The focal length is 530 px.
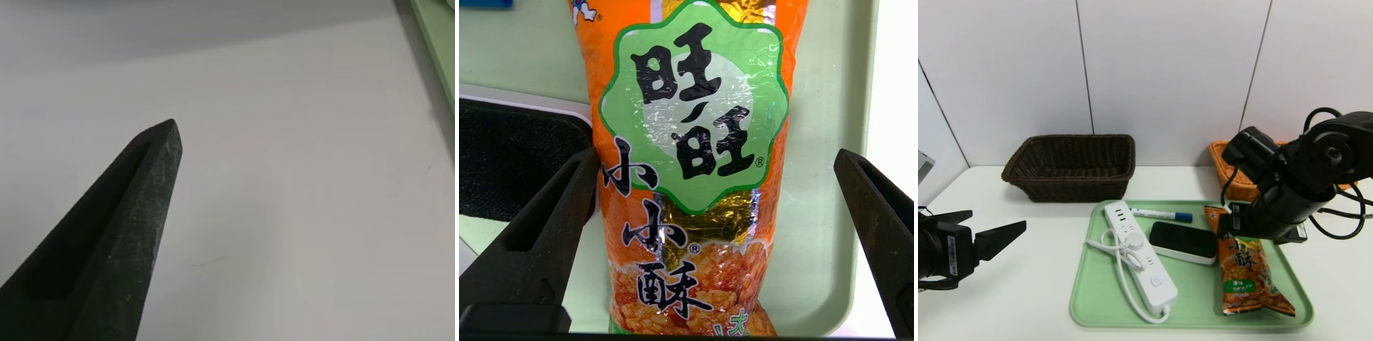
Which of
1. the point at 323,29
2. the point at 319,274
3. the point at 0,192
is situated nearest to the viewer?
the point at 319,274

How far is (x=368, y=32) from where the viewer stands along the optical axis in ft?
1.036

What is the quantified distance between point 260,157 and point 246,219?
0.118ft

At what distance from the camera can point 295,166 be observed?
0.939ft

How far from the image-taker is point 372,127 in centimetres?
29.1

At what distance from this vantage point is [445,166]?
0.907 feet

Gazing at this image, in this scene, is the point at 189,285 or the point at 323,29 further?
the point at 323,29

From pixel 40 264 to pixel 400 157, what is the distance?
23.1 cm

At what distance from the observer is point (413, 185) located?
0.274 metres

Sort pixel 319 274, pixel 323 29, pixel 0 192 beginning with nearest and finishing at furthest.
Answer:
pixel 319 274
pixel 0 192
pixel 323 29

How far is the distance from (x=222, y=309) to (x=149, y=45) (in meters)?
0.161

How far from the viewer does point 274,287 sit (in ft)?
0.861

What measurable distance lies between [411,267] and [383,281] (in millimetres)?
16

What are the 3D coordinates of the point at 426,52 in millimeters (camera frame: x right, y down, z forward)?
(122, -73, 307)

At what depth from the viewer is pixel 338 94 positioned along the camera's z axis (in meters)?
0.301

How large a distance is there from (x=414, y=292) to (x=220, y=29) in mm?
191

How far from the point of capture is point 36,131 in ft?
1.015

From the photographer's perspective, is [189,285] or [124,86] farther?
[124,86]

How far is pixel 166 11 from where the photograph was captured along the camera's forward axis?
0.334m

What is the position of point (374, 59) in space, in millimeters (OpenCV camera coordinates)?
(89, -67, 307)

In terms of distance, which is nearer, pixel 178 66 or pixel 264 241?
pixel 264 241

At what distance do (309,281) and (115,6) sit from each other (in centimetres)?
20.4

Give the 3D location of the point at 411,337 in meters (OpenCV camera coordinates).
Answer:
(0.089, 0.082, 0.245)
